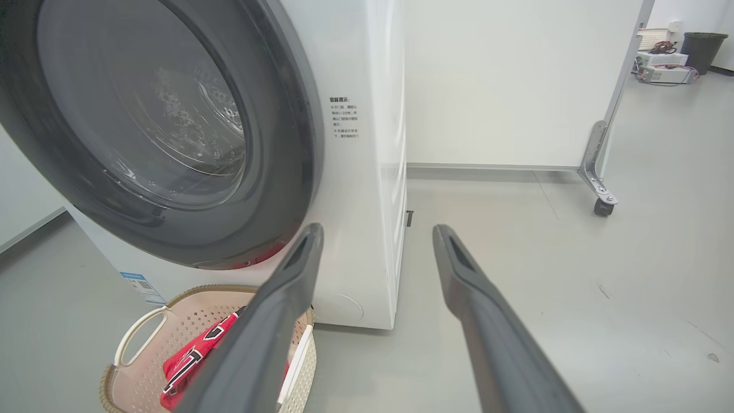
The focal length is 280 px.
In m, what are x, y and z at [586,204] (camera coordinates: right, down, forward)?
(0.661, -0.003, 0.822)

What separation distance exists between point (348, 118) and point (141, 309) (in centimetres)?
71.9

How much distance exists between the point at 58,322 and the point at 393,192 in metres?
0.88

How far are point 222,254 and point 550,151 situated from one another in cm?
94.1

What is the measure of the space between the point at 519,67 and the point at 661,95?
154.5 cm

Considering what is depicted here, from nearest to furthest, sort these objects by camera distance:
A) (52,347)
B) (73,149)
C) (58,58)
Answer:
(58,58)
(73,149)
(52,347)

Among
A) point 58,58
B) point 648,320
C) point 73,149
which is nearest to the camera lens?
point 58,58

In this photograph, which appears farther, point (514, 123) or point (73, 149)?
point (514, 123)

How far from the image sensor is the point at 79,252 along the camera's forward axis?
2.842 ft

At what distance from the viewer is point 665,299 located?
55.2 cm

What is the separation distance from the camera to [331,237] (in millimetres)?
405

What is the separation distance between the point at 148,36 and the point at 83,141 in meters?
0.20

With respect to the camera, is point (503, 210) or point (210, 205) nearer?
point (210, 205)

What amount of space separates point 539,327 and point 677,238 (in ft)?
1.65

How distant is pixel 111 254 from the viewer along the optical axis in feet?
1.75

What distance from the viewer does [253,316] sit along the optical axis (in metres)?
0.07

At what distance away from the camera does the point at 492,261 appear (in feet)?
2.24

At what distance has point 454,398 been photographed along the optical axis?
45.1 cm

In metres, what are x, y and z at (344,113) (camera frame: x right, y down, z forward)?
(-0.021, -0.096, 0.295)

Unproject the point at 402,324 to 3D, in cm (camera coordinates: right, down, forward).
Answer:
(7.7, 24.0, 56.8)

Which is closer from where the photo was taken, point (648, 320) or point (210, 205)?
point (210, 205)

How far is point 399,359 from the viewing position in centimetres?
51.3

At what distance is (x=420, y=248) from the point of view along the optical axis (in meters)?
0.74
